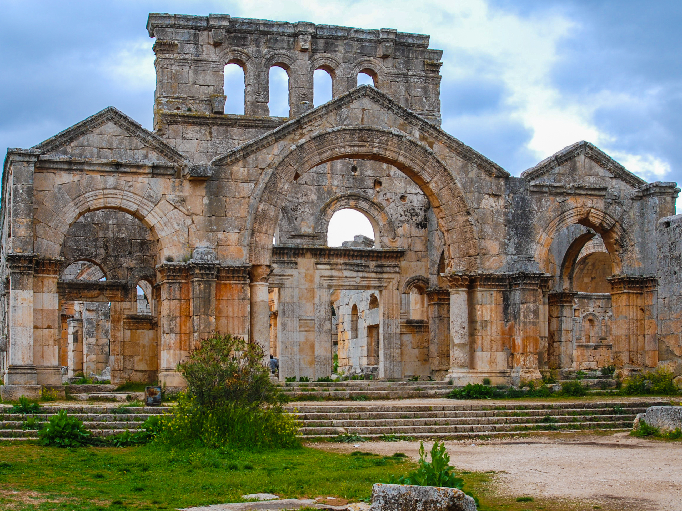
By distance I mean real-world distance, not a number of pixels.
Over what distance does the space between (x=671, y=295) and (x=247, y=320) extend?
10.5m

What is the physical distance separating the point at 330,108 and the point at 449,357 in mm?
7940

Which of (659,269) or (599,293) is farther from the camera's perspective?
(599,293)

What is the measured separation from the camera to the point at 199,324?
19.8 metres

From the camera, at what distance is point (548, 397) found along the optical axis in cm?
2057

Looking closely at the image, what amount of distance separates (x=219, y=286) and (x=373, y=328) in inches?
493

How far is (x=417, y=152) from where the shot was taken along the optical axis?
22117 mm

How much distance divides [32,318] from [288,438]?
25.4 ft

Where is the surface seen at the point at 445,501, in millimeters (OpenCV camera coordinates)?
(914, 2145, 7902)

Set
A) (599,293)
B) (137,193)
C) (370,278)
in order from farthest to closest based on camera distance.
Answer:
(599,293)
(370,278)
(137,193)

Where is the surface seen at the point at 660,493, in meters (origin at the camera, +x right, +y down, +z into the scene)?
(3.48, 2.60, 9.88)

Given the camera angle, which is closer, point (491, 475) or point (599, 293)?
point (491, 475)

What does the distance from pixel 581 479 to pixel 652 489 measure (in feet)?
3.03

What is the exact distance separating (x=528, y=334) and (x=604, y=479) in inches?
433

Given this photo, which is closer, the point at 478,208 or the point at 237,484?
the point at 237,484

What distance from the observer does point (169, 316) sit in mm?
19954

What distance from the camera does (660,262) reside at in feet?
74.8

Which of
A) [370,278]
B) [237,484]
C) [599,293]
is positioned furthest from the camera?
[599,293]

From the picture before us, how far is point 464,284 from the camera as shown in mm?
21981

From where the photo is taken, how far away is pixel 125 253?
2526cm

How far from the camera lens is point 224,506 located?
908cm

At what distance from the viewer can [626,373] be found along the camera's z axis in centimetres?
2256

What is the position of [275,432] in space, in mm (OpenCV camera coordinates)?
(-983, 2656, 13559)
